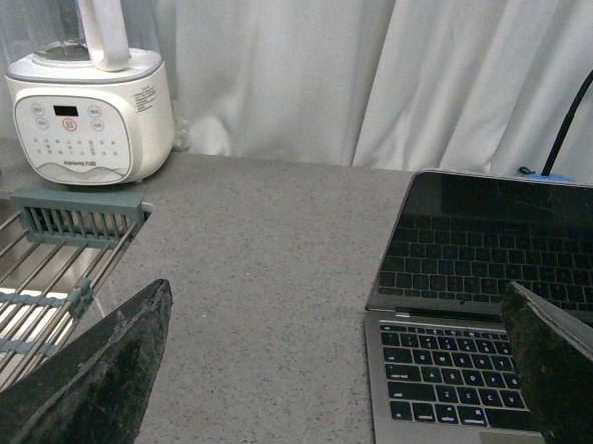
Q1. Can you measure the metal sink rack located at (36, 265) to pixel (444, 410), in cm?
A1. 57.8 cm

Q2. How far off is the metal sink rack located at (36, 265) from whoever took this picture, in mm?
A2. 589 mm

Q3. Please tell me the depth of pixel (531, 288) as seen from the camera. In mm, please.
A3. 375 mm

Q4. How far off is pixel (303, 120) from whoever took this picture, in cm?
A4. 69.2 cm

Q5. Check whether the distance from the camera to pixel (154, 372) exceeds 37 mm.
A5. yes

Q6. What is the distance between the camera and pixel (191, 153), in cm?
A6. 74.7 cm

